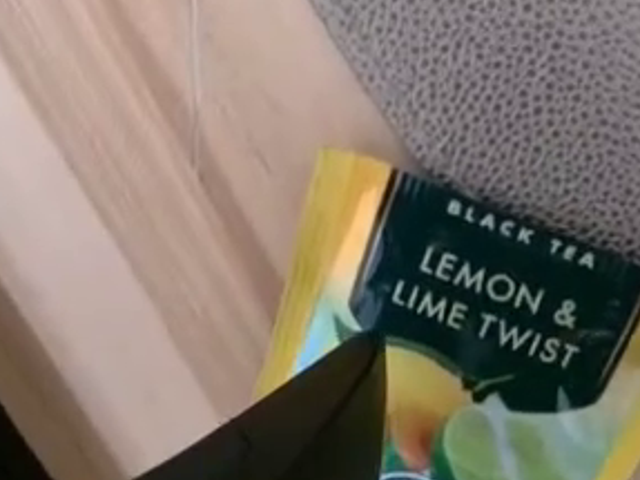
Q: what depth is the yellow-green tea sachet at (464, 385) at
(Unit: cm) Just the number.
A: 10.8
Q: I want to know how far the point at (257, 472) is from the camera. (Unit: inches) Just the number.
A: 2.6
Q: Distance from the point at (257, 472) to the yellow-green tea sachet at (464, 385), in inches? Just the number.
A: 1.9
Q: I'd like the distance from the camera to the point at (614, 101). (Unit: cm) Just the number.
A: 9.5
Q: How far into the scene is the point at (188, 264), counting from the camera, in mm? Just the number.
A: 127
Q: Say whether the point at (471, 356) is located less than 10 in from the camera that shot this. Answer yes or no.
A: Yes
